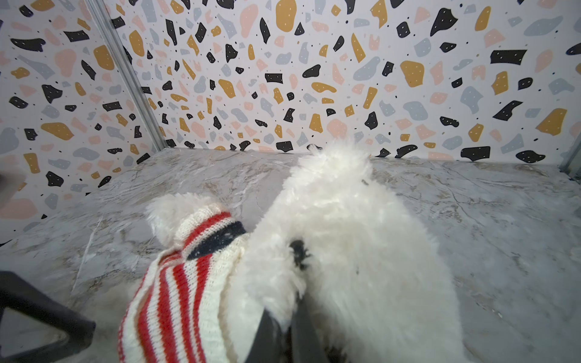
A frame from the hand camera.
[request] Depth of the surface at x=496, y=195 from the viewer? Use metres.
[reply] 0.379
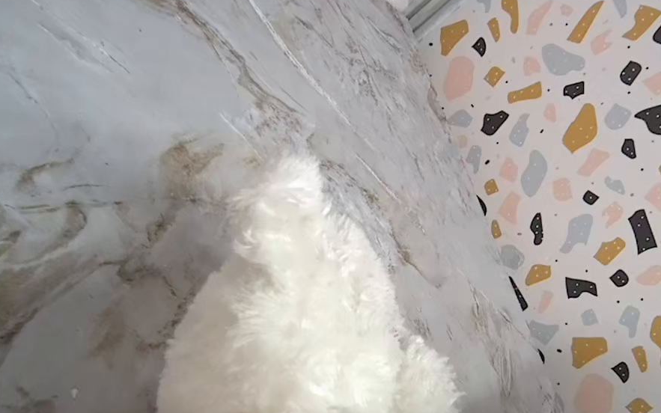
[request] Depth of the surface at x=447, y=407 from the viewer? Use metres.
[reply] 0.178
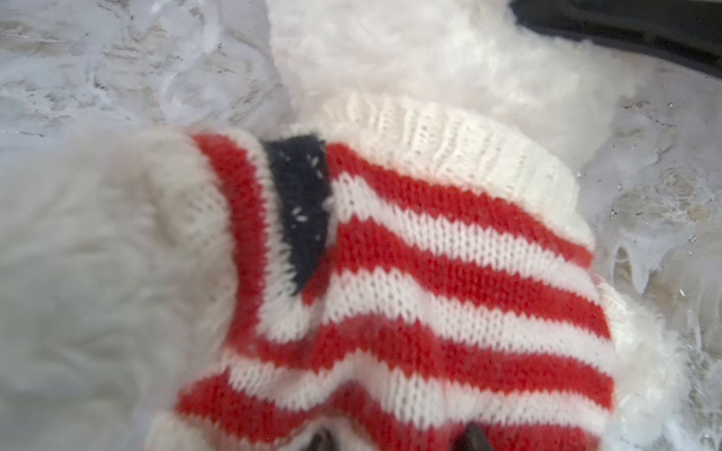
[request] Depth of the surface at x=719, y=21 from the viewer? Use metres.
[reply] 0.075
